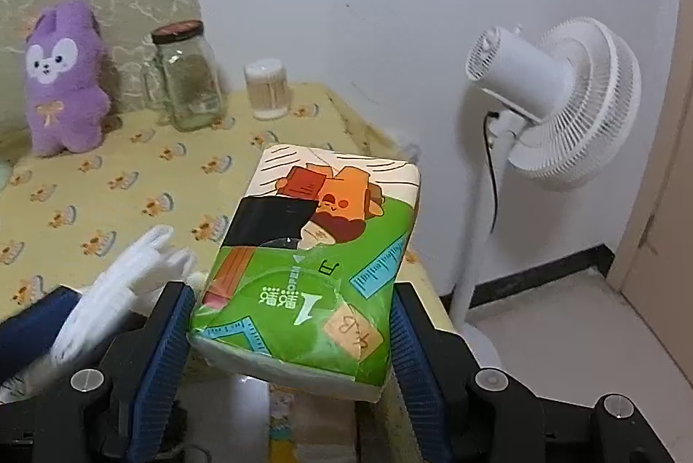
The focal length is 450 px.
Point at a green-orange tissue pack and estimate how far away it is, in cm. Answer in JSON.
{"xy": [293, 308], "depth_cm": 10.8}
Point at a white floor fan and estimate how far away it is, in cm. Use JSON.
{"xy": [568, 90], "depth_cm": 55.7}
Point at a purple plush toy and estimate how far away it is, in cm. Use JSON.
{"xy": [67, 107], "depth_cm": 55.8}
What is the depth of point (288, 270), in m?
0.114
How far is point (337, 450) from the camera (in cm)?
17.2
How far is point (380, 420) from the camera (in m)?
0.198
